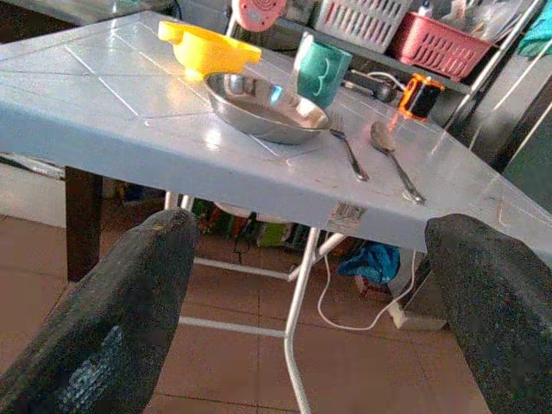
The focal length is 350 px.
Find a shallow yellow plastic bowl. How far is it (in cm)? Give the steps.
Location: (203, 51)
Opposite edges: (159, 38), (243, 66)
Size in pixels = sqrt((243 - 159)**2 + (66 - 38)**2) = 89 px
Actual size ~ 11.5 cm
Depth = focal length * actual size / size in pixels = 350 * 11.5 / 89 = 45.2 cm
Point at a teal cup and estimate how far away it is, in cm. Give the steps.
Location: (323, 65)
Opposite edges: (298, 64), (340, 82)
Size in pixels = sqrt((340 - 298)**2 + (82 - 64)**2) = 46 px
Actual size ~ 7.0 cm
Depth = focal length * actual size / size in pixels = 350 * 7.0 / 46 = 53.3 cm
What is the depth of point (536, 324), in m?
0.060
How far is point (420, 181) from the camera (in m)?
0.449
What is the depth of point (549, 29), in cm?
85.9
